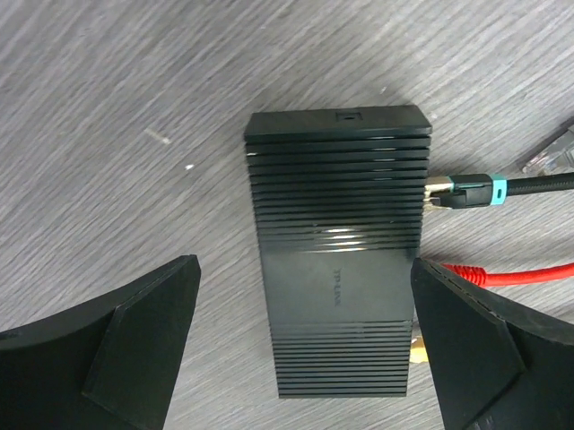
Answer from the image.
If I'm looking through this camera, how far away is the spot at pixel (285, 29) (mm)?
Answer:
142 millimetres
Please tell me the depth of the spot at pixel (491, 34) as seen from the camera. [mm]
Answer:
137 millimetres
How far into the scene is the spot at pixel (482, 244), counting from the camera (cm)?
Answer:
17.8 centimetres
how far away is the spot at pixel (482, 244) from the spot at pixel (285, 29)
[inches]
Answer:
5.1 inches
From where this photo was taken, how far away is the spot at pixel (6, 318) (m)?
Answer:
0.222 metres
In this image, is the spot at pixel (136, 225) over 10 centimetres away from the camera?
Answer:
yep
